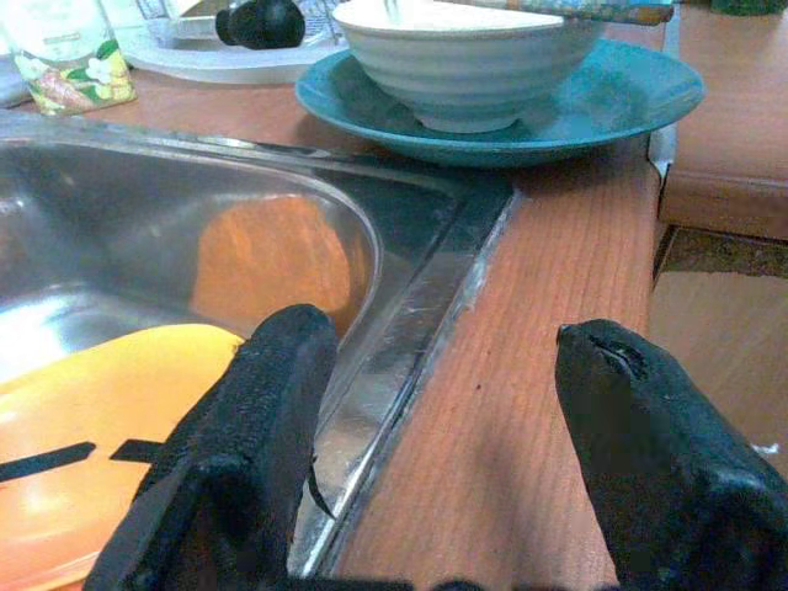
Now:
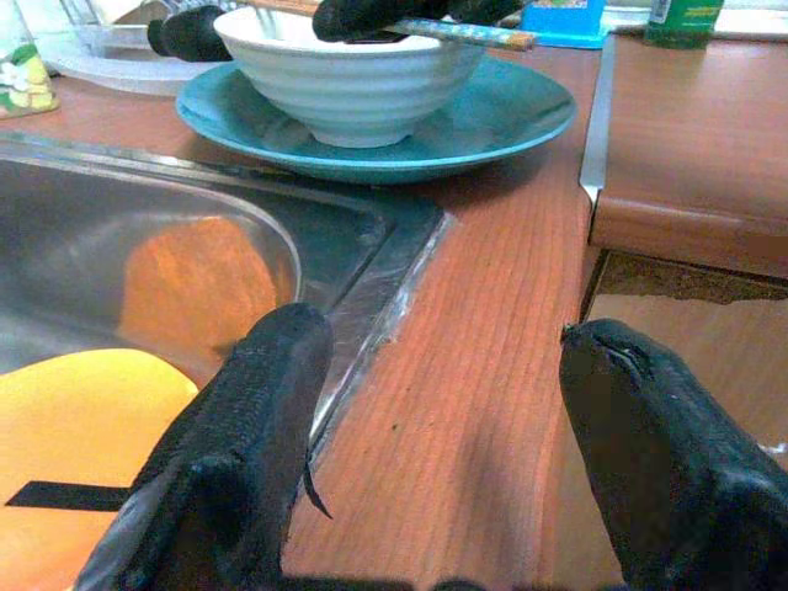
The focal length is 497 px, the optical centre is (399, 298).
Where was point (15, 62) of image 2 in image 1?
[99, 57]
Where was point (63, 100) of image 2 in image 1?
[140, 91]
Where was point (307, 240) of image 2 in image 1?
[384, 217]
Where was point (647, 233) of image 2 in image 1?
[718, 207]
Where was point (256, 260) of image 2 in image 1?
[329, 236]
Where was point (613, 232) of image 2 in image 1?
[682, 207]
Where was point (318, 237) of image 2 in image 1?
[391, 212]
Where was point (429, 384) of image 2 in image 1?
[509, 349]
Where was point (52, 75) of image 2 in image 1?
[129, 68]
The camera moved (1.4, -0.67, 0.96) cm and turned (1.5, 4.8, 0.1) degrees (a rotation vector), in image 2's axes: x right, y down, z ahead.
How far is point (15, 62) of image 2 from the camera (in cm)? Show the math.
Same point in image 1: (99, 57)
Lens distortion: small
With the camera's turn undone = (99, 57) rotated by (-1.5, -4.8, -0.1) degrees = (43, 60)
Shift in x = 43 - 15 = 28 px
Pixels from centre = 43 - 399 = -356 px
Depth = (focal length * move right - pixels from centre * move ahead) / shift = (497 * 1.4 - (-356) * 0.96) / 28 = (695.8 - (-341.76)) / 28 = 1037.56 / 28 = 37.1 cm
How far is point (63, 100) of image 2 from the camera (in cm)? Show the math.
Same point in image 1: (140, 91)
Lens distortion: small
With the camera's turn undone = (140, 91) rotated by (-1.5, -4.8, -0.1) degrees = (87, 97)
Shift in x = 87 - 63 = 24 px
Pixels from centre = 87 - 399 = -312 px
Depth = (focal length * move right - pixels from centre * move ahead) / shift = (497 * 1.4 - (-312) * 0.96) / 24 = (695.8 - (-299.52)) / 24 = 995.32 / 24 = 41.5 cm
